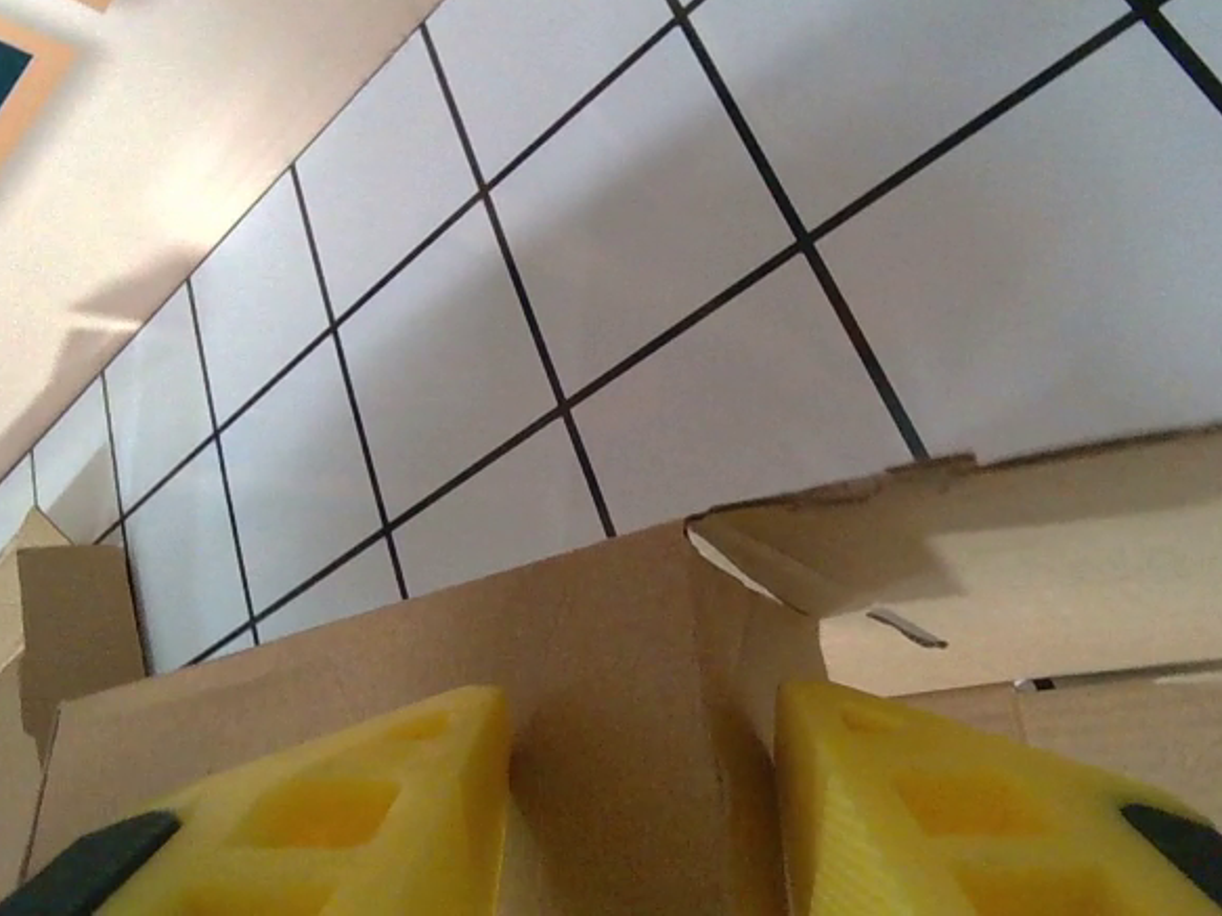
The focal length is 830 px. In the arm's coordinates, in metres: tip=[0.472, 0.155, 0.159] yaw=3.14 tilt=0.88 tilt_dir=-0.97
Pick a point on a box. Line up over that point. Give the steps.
Box: pixel (642, 728)
Where the gripper would land: (640, 727)
Gap right in the picture: about 0.007 m
Gap up in the picture: about 0.001 m
Picture right, in the arm's axes = (cos(yaw), sin(yaw)) = (cos(3.14), sin(3.14)) = (-1.000, 0.002)
Picture up, in the arm's axes = (-sin(yaw), cos(yaw)) = (-0.002, -1.000)
Move = gap right * picture right + gap up * picture up = 0.007 * (-1.000, 0.002) + 0.001 * (-0.002, -1.000) = (-0.007, -0.001) m
New position = tip + move = (0.472, 0.155) + (-0.007, -0.001) = (0.465, 0.154) m
Distance to move = sqrt((-0.007)^2 + (-0.001)^2) = 0.007 m
Lined up to begin with (within 0.02 m)? 0.007 < 0.02, so yes
